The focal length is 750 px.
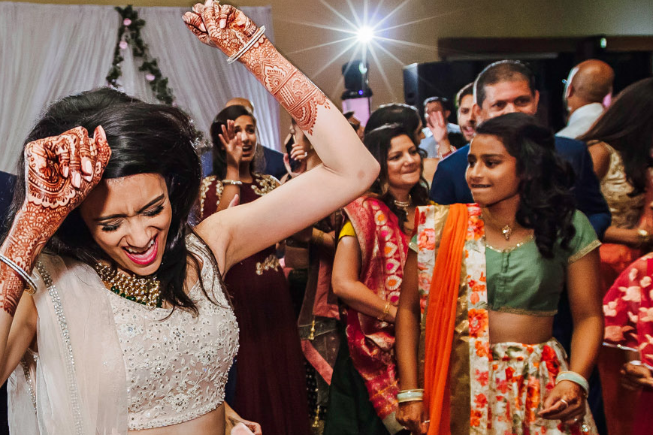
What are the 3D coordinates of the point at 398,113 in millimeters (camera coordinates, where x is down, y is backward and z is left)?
(-462, -3519, -291)

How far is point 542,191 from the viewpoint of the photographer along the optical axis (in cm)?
238

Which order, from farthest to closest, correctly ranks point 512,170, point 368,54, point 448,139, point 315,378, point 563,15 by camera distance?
point 563,15 > point 368,54 > point 448,139 > point 315,378 > point 512,170

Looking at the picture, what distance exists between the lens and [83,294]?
4.34ft

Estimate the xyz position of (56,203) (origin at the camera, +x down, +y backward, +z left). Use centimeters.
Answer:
(-2, -116, 44)

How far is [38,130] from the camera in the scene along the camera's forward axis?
1402 millimetres

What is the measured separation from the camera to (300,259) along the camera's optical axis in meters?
3.34

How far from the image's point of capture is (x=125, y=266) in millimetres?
1403

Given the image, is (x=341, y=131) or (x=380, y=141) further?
(x=380, y=141)

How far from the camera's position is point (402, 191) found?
339cm

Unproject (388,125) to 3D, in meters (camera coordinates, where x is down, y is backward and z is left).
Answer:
(-0.39, -3.34, -0.24)

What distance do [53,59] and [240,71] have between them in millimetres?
1917

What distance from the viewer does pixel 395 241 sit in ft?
9.61

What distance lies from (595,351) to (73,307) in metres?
1.66

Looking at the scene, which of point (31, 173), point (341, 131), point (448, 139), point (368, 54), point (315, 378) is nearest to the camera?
point (31, 173)

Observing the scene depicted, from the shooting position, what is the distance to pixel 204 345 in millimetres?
1432

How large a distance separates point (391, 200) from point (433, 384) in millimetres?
1157

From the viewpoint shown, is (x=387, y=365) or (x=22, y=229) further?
(x=387, y=365)

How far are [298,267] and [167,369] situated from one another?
6.56 ft

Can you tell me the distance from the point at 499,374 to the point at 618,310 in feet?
1.75

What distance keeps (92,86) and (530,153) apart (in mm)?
4481

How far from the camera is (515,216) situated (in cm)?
242

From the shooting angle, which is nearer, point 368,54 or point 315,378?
point 315,378
